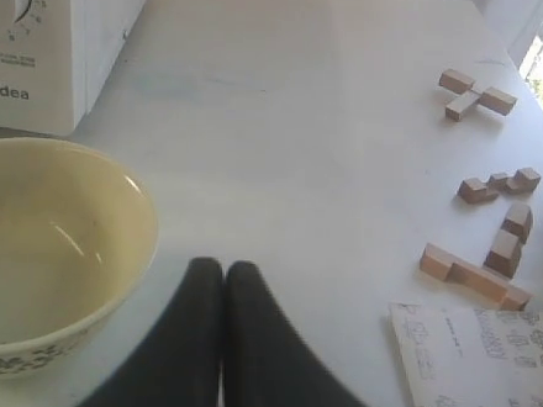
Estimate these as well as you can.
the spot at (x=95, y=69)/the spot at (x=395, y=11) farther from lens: the spot at (x=395, y=11)
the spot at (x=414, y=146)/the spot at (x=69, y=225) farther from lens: the spot at (x=414, y=146)
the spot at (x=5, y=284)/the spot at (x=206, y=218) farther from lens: the spot at (x=206, y=218)
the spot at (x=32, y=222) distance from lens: 32.3 cm
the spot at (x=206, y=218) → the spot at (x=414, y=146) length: 17.9 cm
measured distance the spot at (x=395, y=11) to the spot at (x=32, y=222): 47.7 cm
